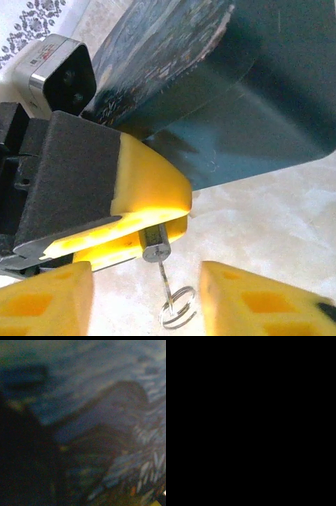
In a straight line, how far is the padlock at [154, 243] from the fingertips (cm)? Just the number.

2.6

